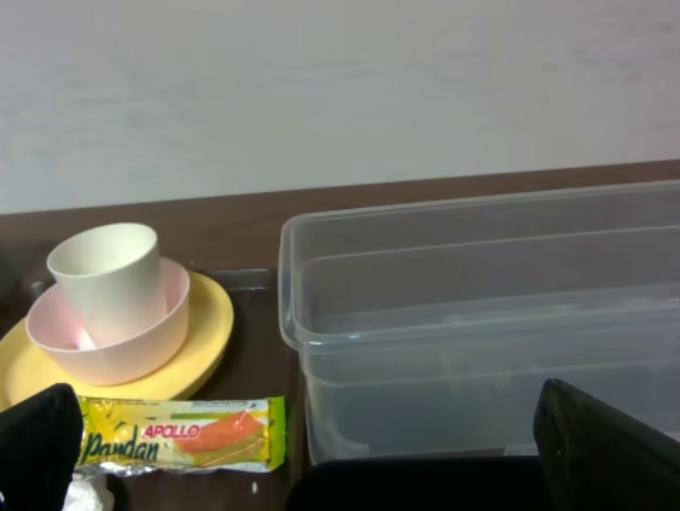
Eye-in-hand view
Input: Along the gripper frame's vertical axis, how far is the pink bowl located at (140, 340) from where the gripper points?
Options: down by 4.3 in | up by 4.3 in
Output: down by 4.3 in
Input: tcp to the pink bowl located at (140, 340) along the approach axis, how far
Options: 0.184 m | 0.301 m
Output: 0.184 m
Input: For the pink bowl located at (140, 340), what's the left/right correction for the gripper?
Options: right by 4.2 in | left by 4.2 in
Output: left by 4.2 in
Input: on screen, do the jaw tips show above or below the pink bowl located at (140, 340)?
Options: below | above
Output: below
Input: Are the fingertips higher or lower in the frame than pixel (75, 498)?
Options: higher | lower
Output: higher
